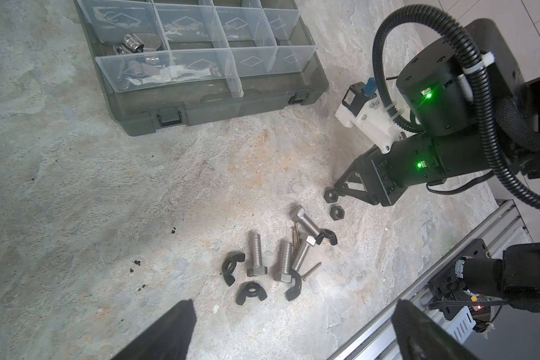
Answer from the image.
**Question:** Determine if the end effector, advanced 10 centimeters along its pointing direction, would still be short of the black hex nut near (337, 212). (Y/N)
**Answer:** Y

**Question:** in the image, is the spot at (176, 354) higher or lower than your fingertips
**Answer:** The spot at (176, 354) is lower in the image.

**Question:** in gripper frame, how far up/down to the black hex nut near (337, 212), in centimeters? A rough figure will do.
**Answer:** It's 11 centimeters down in the gripper's frame.

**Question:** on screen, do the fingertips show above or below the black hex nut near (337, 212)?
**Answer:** The fingertips appear below the black hex nut near (337, 212) in the image.

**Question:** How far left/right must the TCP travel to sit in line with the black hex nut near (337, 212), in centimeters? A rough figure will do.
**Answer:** My estimate is 8 centimeters to the right.

